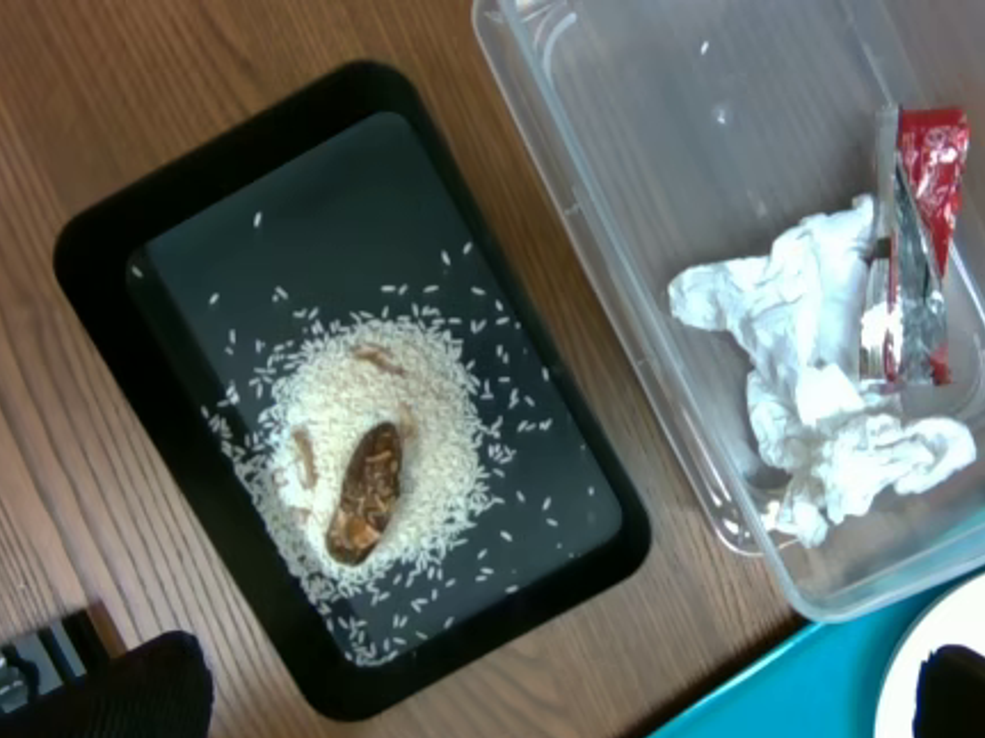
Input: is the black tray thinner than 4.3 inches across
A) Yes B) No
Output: B
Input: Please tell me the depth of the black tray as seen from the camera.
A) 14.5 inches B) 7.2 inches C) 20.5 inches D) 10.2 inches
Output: A
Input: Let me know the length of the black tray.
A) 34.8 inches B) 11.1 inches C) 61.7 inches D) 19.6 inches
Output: B
